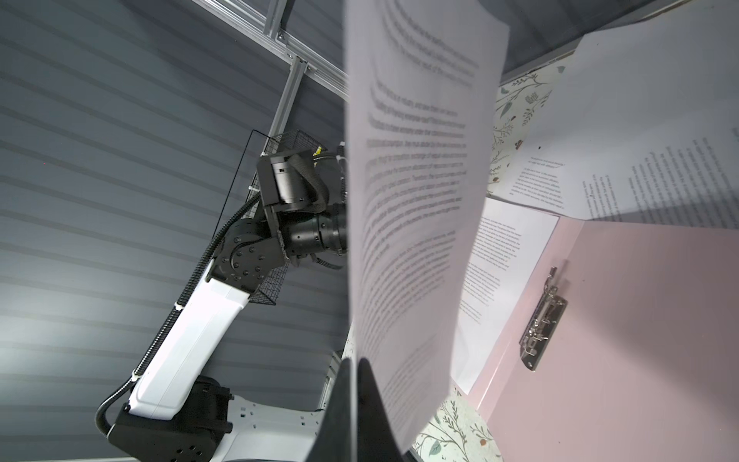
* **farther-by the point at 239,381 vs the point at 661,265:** 404 mm.
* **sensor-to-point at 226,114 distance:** 649 mm.
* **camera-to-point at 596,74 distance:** 398 mm.
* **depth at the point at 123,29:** 552 mm.
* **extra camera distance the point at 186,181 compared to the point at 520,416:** 265 mm.
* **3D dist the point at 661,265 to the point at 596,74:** 284 mm.
